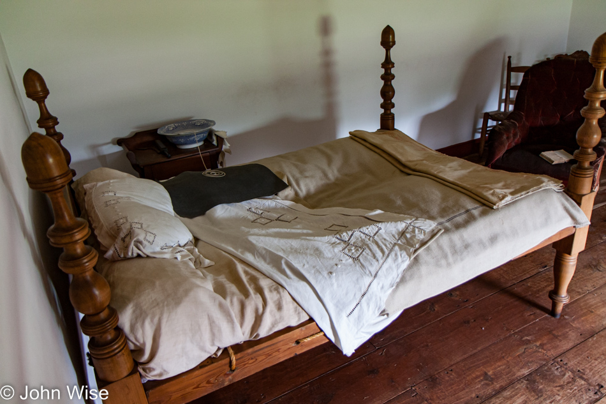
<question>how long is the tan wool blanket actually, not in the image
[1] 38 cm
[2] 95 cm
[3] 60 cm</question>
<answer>2</answer>
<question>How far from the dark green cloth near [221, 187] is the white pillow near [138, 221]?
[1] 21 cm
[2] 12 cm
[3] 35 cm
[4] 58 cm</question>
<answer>4</answer>
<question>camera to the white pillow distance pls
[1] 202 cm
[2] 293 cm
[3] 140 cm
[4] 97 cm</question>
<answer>1</answer>
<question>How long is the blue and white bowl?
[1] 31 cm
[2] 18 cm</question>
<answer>1</answer>
